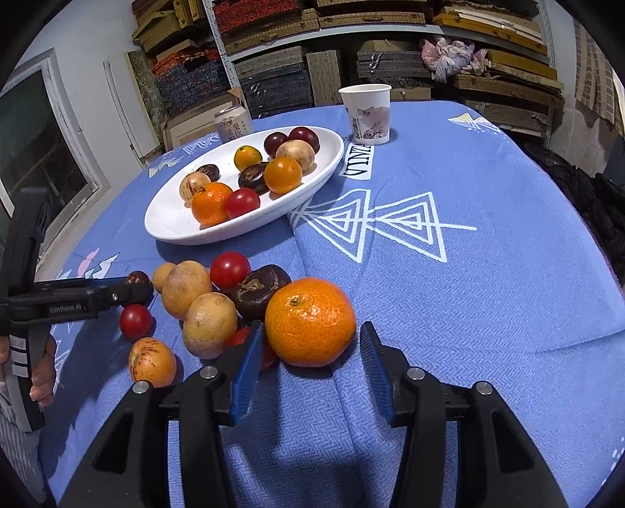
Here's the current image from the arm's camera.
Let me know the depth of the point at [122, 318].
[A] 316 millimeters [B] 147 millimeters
[B] 147 millimeters
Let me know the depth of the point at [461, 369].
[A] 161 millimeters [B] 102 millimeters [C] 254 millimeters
[B] 102 millimeters
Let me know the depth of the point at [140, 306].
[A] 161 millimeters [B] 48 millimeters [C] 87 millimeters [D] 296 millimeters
[A] 161 millimeters
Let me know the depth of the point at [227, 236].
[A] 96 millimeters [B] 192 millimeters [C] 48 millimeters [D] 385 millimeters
[B] 192 millimeters
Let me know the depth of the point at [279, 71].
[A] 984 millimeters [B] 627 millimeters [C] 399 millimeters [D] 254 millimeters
[A] 984 millimeters
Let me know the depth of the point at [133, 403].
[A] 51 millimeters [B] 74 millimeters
[A] 51 millimeters
